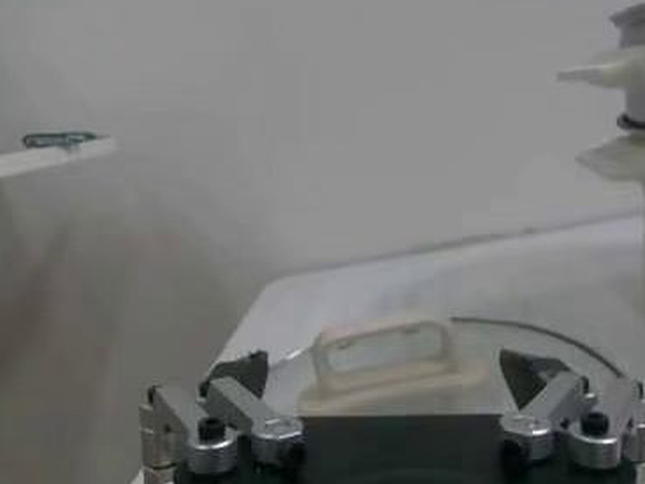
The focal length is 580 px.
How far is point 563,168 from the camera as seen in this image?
0.668 metres

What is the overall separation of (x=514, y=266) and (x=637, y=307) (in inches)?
6.30

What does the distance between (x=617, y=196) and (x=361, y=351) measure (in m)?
0.398

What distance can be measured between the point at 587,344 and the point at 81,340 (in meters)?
0.682

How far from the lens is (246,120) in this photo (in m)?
0.715

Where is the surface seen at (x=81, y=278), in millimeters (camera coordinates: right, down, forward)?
(-329, 50, 809)

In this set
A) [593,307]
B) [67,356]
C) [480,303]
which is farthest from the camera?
[67,356]

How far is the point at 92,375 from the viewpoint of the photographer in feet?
2.776

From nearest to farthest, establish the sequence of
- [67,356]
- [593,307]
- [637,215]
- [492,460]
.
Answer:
[492,460] → [593,307] → [637,215] → [67,356]

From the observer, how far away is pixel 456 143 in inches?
26.82

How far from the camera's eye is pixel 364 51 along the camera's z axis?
67.1 centimetres

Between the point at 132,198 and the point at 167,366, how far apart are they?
0.240m

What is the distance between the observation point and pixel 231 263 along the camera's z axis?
2.516 ft

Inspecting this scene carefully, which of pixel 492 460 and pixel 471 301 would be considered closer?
pixel 492 460

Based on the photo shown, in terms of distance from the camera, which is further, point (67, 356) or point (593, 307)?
point (67, 356)

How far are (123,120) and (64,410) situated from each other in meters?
0.438

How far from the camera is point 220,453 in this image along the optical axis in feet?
0.503

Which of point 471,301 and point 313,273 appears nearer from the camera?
point 471,301

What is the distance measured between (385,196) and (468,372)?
1.271 feet

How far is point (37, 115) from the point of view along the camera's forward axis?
2.486 feet

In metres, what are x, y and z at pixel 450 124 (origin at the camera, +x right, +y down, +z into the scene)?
(0.152, -0.139, 0.677)

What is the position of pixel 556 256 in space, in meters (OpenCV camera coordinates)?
(0.244, 0.015, 0.594)

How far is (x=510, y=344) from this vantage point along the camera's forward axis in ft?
1.412
